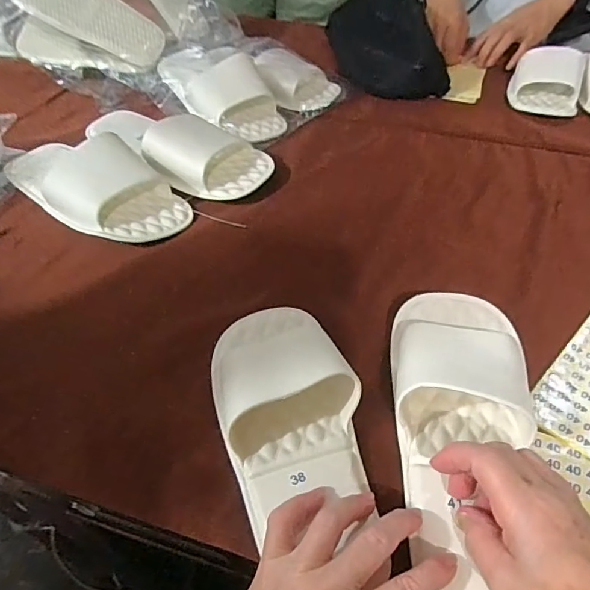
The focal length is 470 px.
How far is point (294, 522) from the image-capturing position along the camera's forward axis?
0.266 m

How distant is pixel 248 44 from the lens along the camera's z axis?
0.800 m

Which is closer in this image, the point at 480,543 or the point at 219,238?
the point at 480,543

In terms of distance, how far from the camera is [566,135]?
66.7 centimetres

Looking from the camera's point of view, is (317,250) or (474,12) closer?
(317,250)

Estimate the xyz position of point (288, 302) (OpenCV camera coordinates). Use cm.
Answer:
(-0.6, 1.0, 45.1)

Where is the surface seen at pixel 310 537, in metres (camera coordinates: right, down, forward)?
(0.009, 0.140, 0.252)

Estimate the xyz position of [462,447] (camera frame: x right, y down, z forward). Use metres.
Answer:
(0.101, 0.092, 0.266)

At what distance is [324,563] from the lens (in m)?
0.243

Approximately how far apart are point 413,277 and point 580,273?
0.546ft

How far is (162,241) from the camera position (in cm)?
51.7

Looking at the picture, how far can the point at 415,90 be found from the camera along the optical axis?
0.757 m

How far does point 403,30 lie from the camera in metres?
0.762

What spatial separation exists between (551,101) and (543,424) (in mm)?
569

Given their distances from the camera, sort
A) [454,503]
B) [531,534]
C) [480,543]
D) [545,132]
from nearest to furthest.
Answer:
1. [531,534]
2. [480,543]
3. [454,503]
4. [545,132]

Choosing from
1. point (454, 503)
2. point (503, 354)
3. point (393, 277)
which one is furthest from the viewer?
point (393, 277)

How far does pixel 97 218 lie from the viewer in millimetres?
514

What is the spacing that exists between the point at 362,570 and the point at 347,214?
391mm

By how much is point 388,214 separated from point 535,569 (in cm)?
40.7

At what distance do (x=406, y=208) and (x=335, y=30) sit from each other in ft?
1.356

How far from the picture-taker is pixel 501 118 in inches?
27.37

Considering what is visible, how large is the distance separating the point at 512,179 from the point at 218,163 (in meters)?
0.363

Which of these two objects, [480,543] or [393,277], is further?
[393,277]
